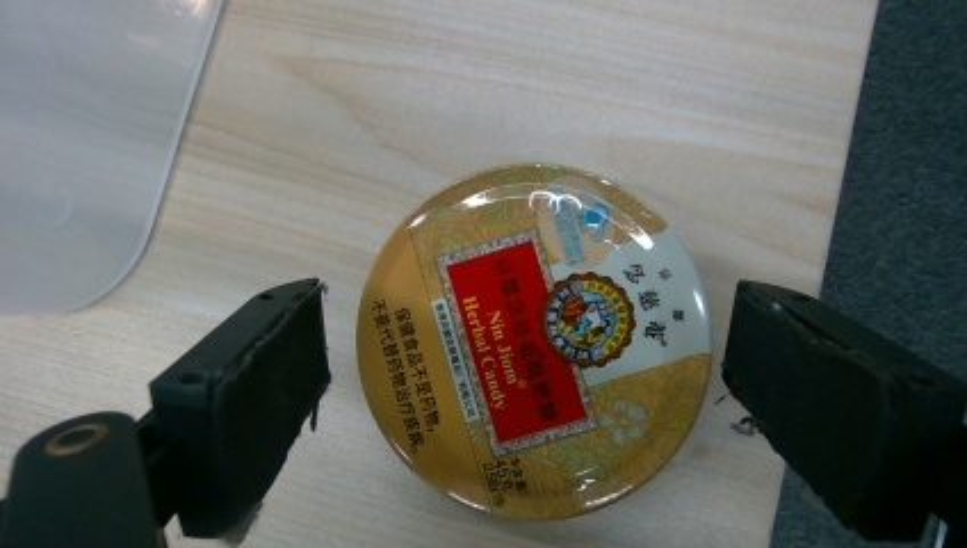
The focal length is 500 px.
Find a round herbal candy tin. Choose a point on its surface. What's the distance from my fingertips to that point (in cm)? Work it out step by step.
Where the fingertips would meet: at (521, 302), depth ≈ 11.2 cm
Round herbal candy tin: at (534, 359), depth ≈ 9.7 cm
Ahead = object depth - fingertip depth = 9.7 - 11.2 = -1.5 cm
Right of the fingertips ≈ 0.1 cm
Down from the fingertips ≈ 1.0 cm
Straight-line distance = sqrt(ahead^2 + right^2 + down^2) = sqrt((-1.5)^2 + 0.1^2 + 1.0^2) = 1.8 cm
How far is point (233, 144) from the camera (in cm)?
12.9
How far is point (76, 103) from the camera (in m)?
0.132
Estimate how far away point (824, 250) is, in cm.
12.0
